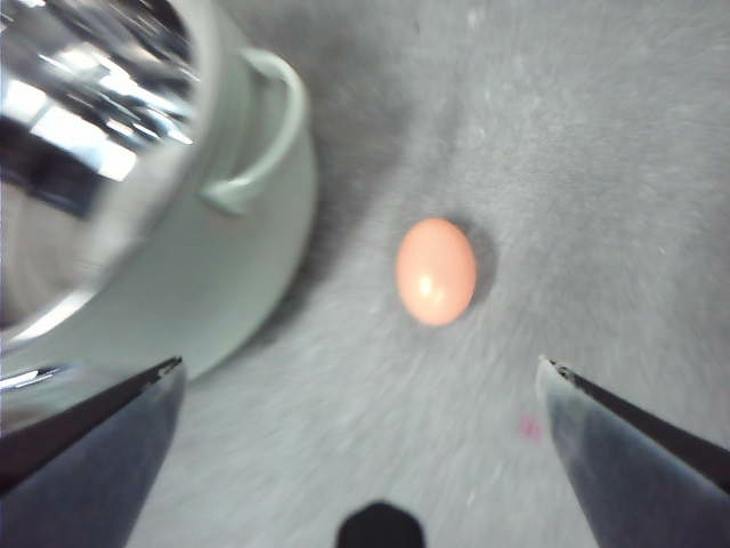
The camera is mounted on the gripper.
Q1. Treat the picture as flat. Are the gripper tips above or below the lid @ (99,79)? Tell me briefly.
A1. In the picture, the gripper tips are below the lid @ (99,79).

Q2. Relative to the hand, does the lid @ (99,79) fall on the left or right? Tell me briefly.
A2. left

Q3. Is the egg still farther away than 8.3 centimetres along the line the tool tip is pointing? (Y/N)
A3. Y.

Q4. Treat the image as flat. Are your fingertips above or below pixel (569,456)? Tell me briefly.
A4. In the image, the fingertips are above pixel (569,456).

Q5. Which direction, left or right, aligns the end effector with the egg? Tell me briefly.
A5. Should be right.

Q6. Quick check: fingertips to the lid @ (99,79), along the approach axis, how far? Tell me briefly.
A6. That'd be 22.5 centimetres.

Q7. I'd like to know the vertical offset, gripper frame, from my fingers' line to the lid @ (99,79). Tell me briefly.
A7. That's 6.8 centimetres up, gripper frame.

